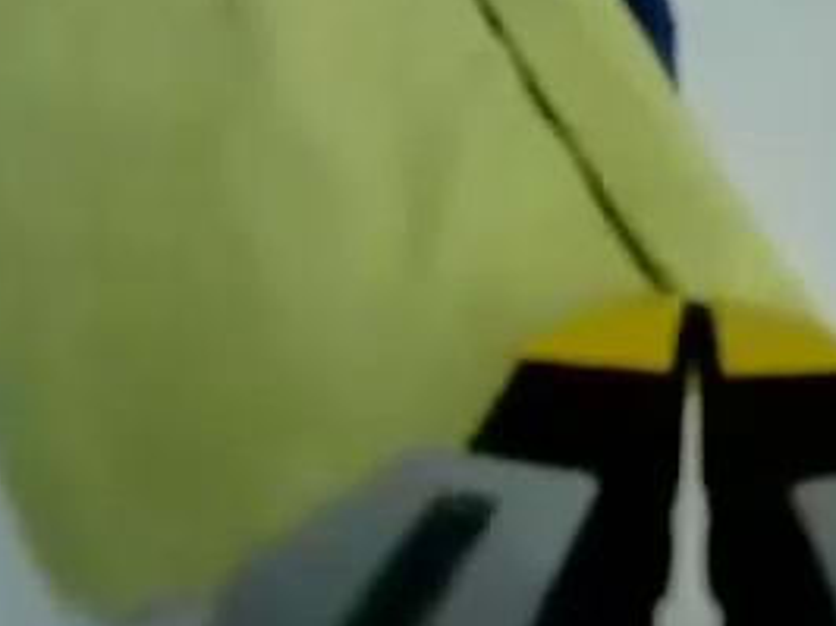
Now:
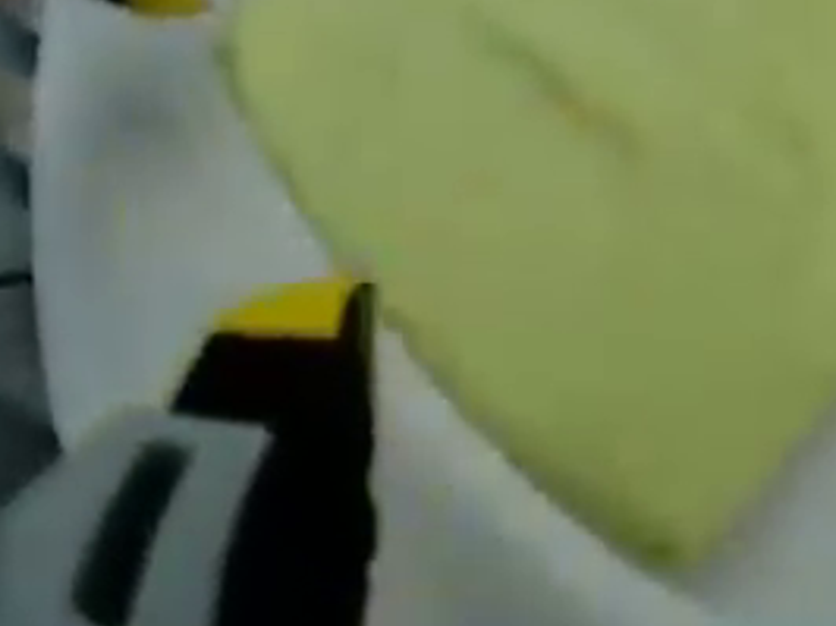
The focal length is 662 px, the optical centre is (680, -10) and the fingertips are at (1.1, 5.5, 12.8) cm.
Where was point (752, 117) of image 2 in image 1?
[398, 150]
